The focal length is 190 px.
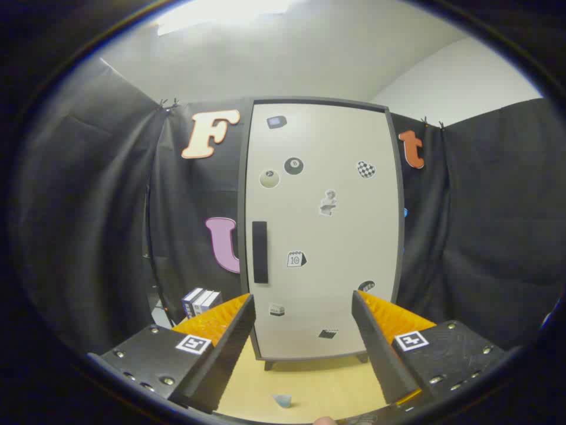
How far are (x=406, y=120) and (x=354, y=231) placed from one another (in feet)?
3.287

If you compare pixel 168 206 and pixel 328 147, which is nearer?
pixel 328 147

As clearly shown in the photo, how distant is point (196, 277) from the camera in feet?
2.648

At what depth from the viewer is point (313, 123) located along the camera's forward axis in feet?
1.293

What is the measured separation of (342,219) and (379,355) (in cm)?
33.4

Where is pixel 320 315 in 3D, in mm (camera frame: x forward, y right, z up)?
(373, 78, -267)

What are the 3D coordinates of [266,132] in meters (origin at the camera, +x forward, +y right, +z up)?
(0.400, -0.042, 0.205)

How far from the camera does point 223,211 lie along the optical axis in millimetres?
820

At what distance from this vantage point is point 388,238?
37.2 centimetres

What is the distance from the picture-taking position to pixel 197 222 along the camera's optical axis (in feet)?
2.700

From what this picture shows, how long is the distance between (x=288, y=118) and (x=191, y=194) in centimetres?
63.0

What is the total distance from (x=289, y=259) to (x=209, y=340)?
32.1 cm

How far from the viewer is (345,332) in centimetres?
36.7

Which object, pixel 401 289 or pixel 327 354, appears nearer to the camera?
pixel 327 354

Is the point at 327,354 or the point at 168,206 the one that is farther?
the point at 168,206

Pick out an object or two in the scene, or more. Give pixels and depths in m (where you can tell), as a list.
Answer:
- light wooden tabletop (324, 383)
- white wall (336, 53)
- cabinet (322, 230): 0.382 m
- dark vertical handle (260, 252): 0.378 m

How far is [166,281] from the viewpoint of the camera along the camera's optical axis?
807 millimetres

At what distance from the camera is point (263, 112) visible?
402 millimetres
